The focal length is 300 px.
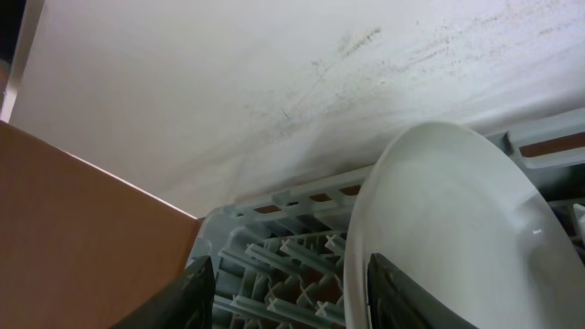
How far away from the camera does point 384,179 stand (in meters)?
0.134

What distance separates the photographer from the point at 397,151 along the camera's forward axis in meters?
0.138

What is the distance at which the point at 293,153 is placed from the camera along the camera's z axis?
37.8cm

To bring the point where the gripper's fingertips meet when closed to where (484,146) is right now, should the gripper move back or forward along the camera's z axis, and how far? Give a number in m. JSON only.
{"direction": "forward", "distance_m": 0.072}

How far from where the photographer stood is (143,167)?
497 millimetres

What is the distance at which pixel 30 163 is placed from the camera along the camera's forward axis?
1.497ft

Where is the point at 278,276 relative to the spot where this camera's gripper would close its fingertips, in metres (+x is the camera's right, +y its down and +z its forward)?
(-0.018, 0.106, 0.276)

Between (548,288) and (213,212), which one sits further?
(213,212)

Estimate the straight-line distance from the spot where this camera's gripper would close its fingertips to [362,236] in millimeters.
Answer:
38

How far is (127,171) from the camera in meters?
0.518

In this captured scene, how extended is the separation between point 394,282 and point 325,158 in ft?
0.998

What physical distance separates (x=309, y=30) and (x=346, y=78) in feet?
0.179

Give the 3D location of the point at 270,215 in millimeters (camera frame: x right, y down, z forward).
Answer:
(-28, 62, 367)

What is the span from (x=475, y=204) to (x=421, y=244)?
54 mm

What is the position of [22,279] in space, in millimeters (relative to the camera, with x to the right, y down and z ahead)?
(-382, 161, 415)

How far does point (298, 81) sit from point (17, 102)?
39.1cm

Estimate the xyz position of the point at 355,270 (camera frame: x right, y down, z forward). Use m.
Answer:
(0.017, 0.029, 0.081)

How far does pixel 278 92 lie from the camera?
29.5cm

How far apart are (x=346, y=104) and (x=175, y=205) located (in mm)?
457

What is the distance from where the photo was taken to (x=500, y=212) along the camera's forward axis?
0.597 feet

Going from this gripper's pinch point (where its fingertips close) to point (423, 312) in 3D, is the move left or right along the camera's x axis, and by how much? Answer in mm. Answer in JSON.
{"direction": "right", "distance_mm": 27}

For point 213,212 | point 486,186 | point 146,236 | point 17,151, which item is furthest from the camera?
point 146,236

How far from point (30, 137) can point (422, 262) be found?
584mm

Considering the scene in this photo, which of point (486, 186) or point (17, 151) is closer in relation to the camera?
point (486, 186)

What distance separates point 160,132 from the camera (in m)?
0.395

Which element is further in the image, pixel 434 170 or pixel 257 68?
pixel 257 68

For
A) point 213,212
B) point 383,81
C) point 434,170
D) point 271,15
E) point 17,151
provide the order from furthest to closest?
point 17,151 > point 213,212 > point 383,81 > point 271,15 > point 434,170
